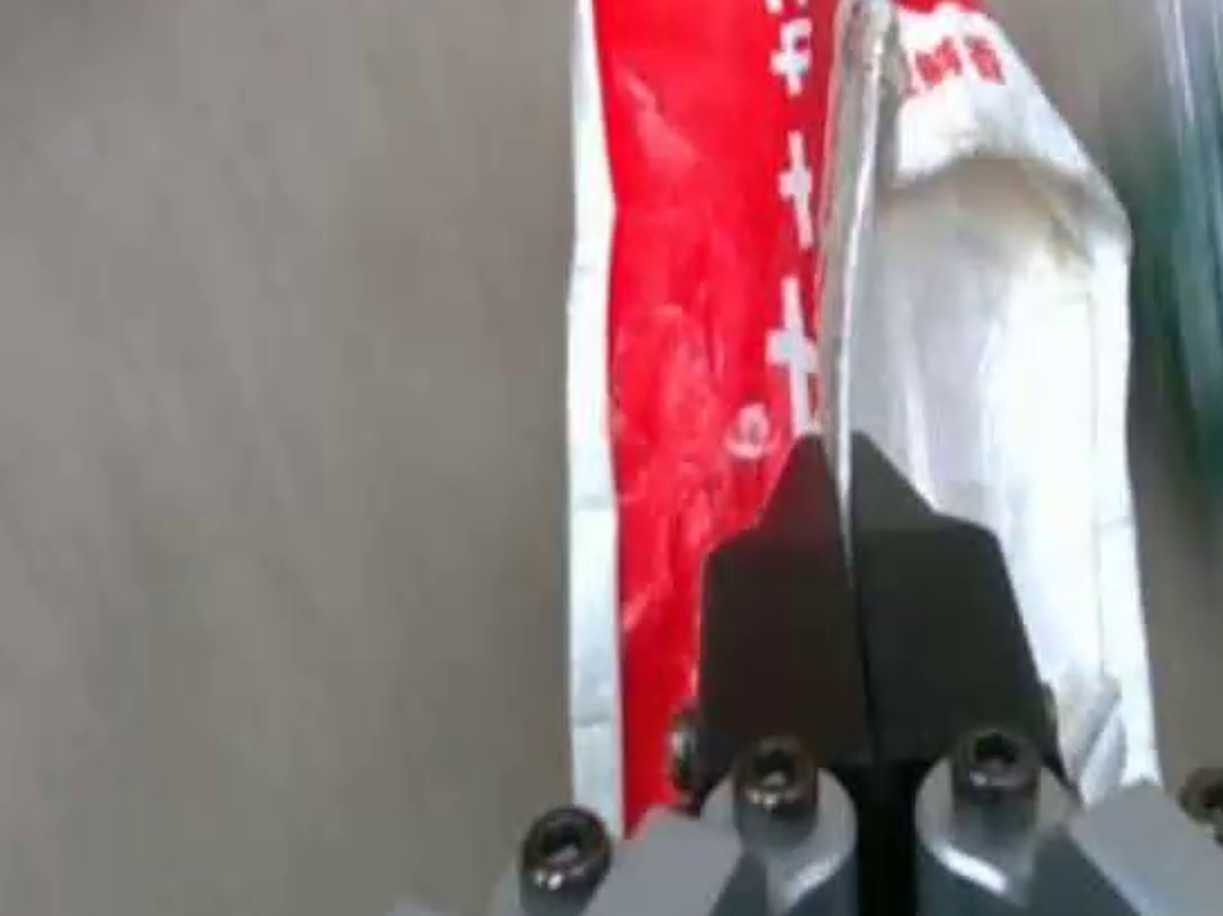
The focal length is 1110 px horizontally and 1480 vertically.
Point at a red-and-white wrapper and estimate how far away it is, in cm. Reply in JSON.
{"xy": [847, 225], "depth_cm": 14.3}
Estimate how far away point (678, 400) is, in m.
0.168
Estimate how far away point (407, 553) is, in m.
0.220
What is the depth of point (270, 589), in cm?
21.8
